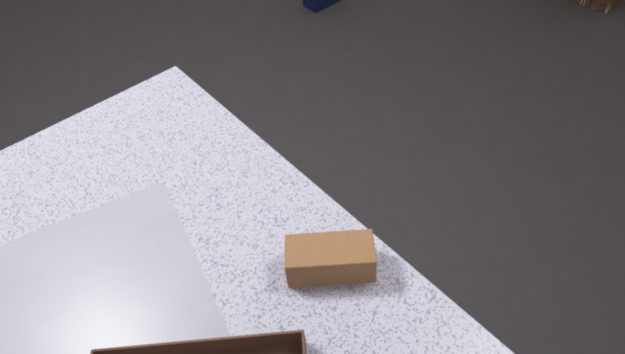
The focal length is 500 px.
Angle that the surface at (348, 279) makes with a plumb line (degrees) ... 0
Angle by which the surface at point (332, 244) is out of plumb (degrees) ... 90
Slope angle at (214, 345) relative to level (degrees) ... 90
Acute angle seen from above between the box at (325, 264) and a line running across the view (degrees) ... 2
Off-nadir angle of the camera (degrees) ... 42
